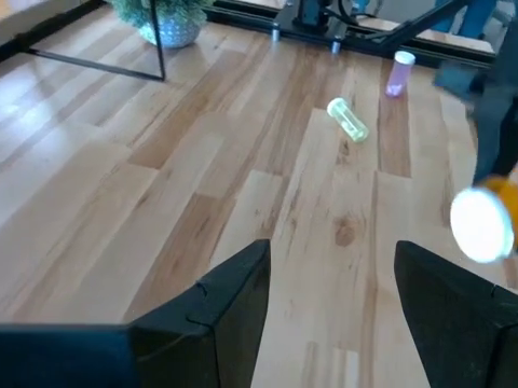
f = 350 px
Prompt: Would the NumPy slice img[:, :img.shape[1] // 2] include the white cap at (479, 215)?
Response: no

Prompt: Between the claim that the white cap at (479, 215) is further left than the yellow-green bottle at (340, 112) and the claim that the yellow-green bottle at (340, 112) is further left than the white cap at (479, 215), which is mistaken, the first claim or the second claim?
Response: the first claim

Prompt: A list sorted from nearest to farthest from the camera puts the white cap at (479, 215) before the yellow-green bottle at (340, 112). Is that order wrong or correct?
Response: correct

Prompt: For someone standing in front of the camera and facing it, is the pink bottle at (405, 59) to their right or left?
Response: left

